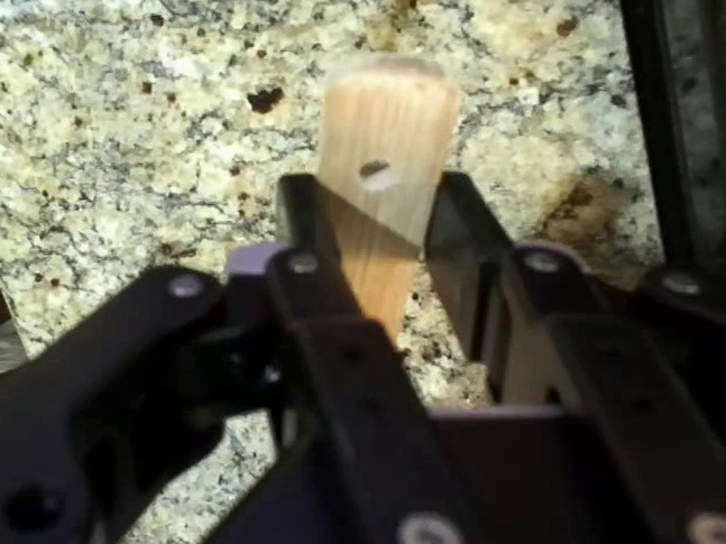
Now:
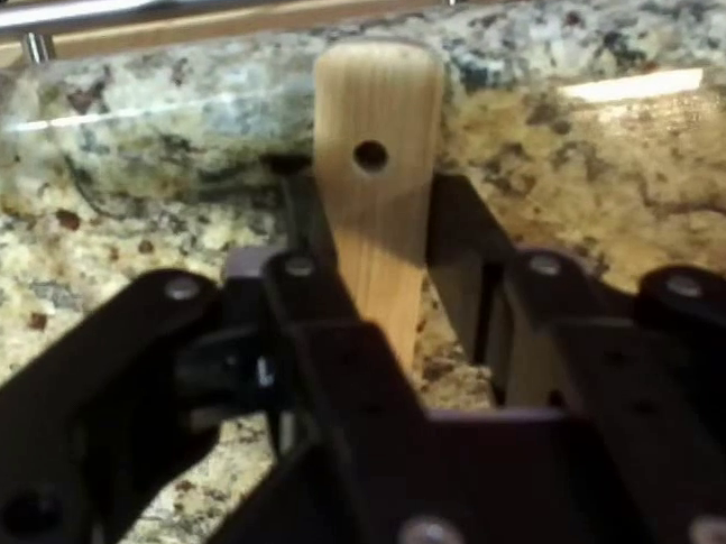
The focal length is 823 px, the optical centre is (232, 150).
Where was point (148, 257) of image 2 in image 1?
[200, 38]
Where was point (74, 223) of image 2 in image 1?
[158, 21]
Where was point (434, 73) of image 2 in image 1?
moved
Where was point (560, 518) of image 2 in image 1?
on the gripper
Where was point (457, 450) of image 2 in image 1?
on the gripper
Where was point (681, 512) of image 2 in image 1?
on the gripper
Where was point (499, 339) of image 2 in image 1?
on the gripper
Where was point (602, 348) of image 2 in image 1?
on the gripper
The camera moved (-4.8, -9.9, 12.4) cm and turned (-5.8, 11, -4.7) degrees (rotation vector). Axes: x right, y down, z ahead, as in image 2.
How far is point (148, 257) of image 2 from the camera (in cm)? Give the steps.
Same point in image 1: (200, 38)
Lens distortion: small
Without the rotation = (200, 38) rotated by (5.8, -11, 4.7) degrees = (50, -62)
Shift in y = -62 − 257 = -319 px
Pixels from centre = -62 − 150 = -212 px
Depth = (focal length × move down − pixels from centre × move ahead) ÷ shift = (823 × (-9.9) − (-212) × 12.4) ÷ (-319) = (-8147.7 − (-2628.8)) ÷ (-319) = -5518.9 ÷ (-319) = 17.3 cm
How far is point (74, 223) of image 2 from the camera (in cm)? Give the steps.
Same point in image 1: (158, 21)
Lens distortion: small
Without the rotation = (158, 21) rotated by (5.8, -11, 4.7) degrees = (6, -85)
Shift in y = -85 − 223 = -308 px
Pixels from centre = -85 − 150 = -235 px
Depth = (focal length × move down − pixels from centre × move ahead) ÷ shift = (823 × (-9.9) − (-235) × 12.4) ÷ (-308) = (-8147.7 − (-2914)) ÷ (-308) = -5233.7 ÷ (-308) = 17.0 cm
